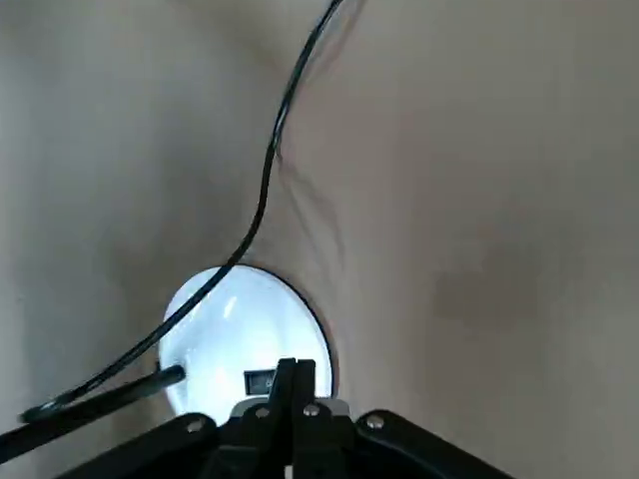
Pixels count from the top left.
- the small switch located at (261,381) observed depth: 10.0 in
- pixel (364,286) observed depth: 9.3 in
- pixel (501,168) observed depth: 8.0 in
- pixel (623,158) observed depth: 7.1 in
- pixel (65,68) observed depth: 13.4 in
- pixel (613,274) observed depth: 7.3 in
